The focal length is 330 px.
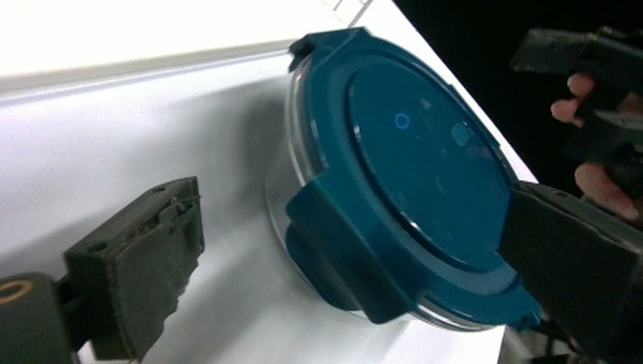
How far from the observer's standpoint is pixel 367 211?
0.11 m

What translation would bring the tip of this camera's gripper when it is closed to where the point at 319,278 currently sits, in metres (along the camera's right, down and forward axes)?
(-0.011, 0.036, 0.035)

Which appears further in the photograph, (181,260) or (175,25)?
(175,25)

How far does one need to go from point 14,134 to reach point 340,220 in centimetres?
12.7

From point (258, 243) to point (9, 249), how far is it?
0.288ft

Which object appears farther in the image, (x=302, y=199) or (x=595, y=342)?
(x=302, y=199)

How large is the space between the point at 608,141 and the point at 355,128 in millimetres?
128

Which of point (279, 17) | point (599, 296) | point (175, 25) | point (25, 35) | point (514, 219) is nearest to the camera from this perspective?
point (599, 296)

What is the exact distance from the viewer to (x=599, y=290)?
0.07 m

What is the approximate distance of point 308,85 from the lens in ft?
0.38

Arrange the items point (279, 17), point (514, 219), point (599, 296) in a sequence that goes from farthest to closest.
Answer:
1. point (279, 17)
2. point (514, 219)
3. point (599, 296)

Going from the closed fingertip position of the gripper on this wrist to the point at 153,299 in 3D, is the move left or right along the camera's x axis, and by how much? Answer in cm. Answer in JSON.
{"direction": "left", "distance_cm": 4.6}

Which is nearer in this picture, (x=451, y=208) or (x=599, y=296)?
(x=599, y=296)

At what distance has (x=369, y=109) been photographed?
135 millimetres

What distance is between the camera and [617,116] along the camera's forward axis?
15.2 centimetres

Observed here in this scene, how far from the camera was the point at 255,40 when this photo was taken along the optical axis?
21.0 cm

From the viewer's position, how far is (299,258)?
14.7 cm

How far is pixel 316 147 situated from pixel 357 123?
0.088 feet

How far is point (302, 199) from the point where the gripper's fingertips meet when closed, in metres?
0.02

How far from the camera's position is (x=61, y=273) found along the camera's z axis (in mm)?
111

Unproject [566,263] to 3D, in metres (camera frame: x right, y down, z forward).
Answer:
(0.056, 0.018, 0.074)

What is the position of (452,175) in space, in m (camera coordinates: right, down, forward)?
(0.061, -0.003, 0.154)

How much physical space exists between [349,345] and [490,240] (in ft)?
0.27

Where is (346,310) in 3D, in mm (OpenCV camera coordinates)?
(12, 62, 159)

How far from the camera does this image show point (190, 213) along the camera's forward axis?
0.09m

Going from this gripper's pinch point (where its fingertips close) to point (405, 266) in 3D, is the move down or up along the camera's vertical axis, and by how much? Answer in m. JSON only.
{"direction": "down", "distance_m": 0.021}
